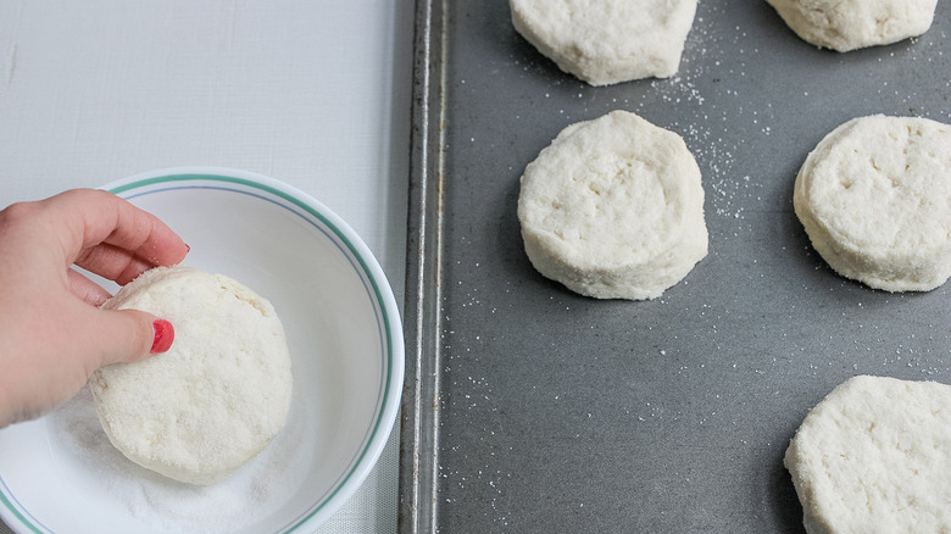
width of the biscuit dough round located at [198, 378] in scene (metres):
0.068
